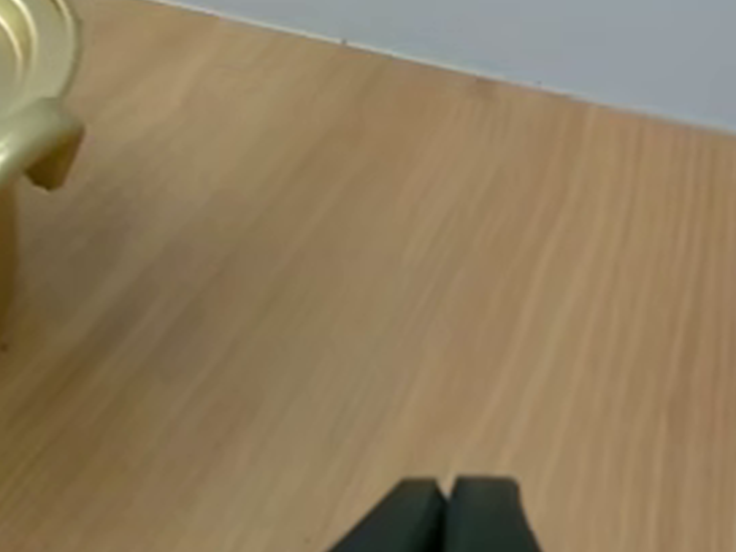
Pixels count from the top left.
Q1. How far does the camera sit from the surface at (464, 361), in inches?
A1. approx. 13.3 in

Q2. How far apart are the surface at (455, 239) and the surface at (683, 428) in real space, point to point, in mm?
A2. approx. 115 mm

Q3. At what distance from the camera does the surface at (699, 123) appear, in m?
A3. approx. 0.465 m

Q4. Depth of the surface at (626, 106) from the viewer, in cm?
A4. approx. 47.4 cm

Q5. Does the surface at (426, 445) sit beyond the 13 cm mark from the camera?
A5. yes

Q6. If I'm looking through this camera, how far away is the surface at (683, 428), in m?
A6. approx. 0.317 m

